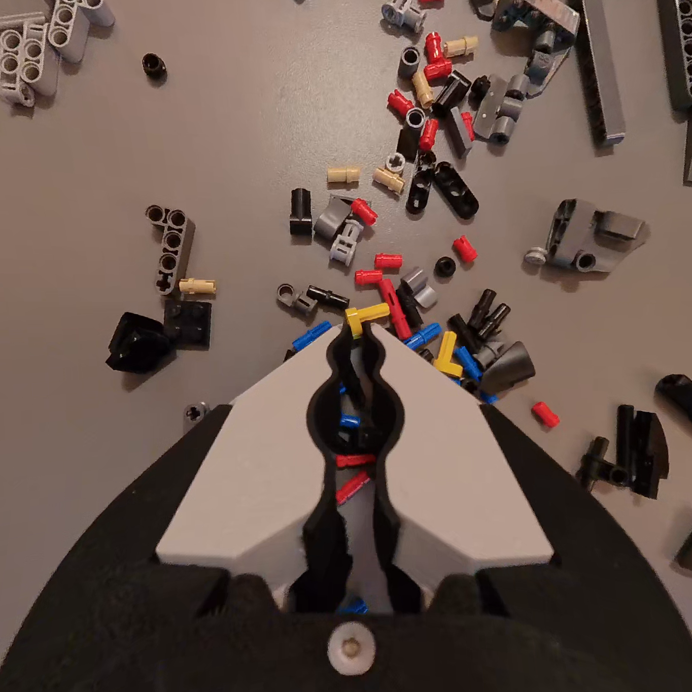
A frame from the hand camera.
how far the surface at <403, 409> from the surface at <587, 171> About 137 millimetres.
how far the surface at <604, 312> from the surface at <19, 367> About 223 millimetres.
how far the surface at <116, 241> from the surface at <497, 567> About 162 millimetres.
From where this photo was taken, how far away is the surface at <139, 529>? About 66 millimetres.
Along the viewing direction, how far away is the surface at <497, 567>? About 60 millimetres.
